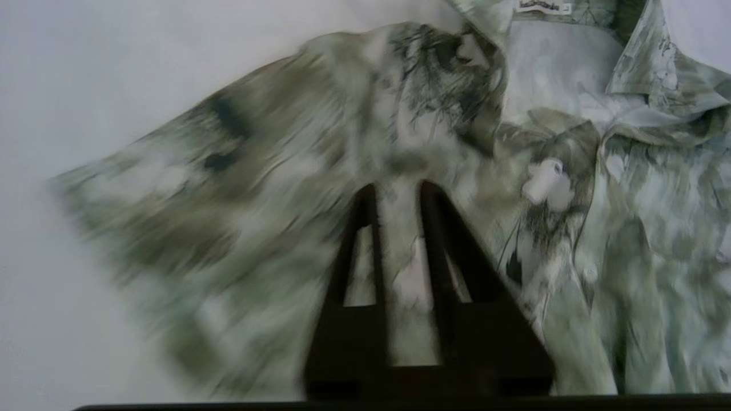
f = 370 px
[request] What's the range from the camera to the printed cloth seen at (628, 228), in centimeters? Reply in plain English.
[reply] Along the camera's viewing axis, the printed cloth seen at (628, 228) is 28.7 cm out.
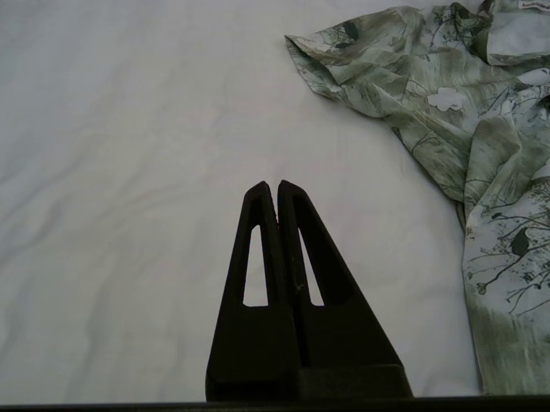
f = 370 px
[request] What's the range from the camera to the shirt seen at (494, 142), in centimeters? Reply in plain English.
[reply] Along the camera's viewing axis, the shirt seen at (494, 142) is 37.0 cm out.
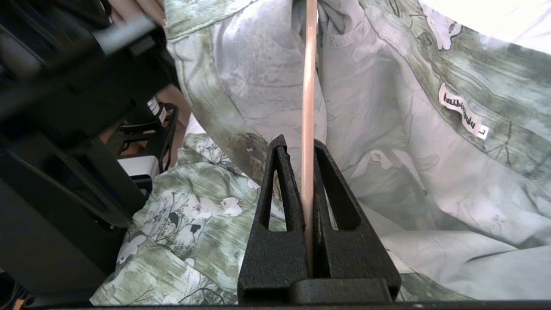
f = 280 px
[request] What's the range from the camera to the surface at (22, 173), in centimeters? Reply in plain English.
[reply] Along the camera's viewing axis, the surface at (22, 173) is 27.1 cm out.
